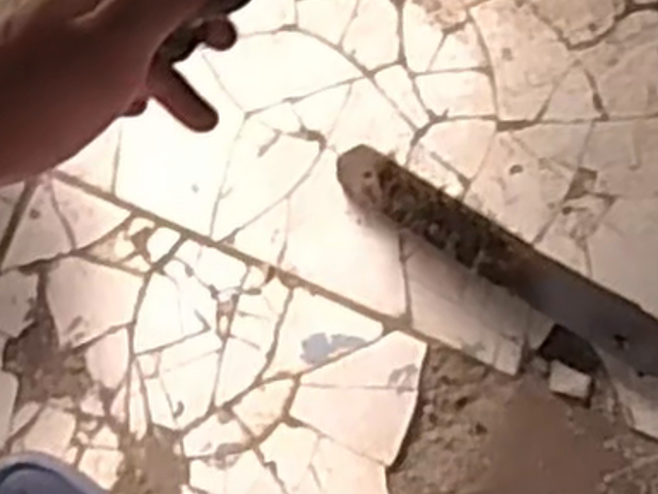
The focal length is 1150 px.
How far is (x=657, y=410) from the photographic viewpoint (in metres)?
0.649

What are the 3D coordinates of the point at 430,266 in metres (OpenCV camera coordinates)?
(0.059, 0.011, 0.671)

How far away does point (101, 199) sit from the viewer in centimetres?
69.1

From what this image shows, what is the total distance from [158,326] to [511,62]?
0.260m

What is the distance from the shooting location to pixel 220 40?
43.8cm

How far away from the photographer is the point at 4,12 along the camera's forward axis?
34.8cm

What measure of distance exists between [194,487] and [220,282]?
11.9 centimetres

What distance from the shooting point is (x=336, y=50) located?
68.4cm

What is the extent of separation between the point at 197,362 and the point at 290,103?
0.532 feet

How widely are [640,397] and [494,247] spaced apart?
0.395 feet

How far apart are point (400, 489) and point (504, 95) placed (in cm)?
23.6

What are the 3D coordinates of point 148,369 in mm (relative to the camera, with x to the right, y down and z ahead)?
(-106, 72, 683)

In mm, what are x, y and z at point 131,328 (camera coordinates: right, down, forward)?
(-117, 48, 686)

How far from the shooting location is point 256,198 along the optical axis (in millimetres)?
682

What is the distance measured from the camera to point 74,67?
13.36 inches

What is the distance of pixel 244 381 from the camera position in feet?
2.215

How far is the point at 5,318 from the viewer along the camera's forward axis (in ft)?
2.274

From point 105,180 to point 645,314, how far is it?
323 millimetres
